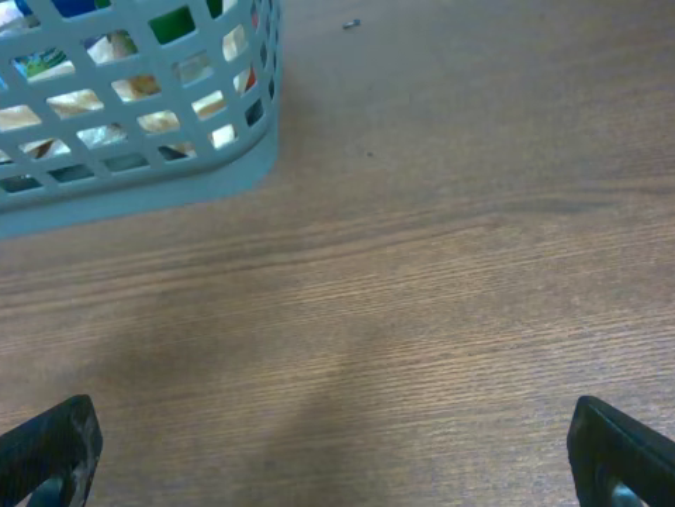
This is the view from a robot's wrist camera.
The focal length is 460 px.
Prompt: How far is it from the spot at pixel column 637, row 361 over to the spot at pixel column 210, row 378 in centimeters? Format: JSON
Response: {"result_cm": 20.1}

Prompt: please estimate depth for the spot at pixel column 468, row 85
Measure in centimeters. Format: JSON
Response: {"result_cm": 34.0}

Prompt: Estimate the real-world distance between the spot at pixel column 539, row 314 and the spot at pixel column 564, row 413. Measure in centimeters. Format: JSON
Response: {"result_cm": 4.8}

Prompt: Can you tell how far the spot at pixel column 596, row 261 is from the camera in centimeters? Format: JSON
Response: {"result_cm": 23.2}

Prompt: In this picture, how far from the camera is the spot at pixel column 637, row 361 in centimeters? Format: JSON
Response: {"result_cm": 19.8}

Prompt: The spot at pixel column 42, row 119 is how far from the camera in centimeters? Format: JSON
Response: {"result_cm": 25.4}

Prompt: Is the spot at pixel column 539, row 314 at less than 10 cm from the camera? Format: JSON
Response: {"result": false}

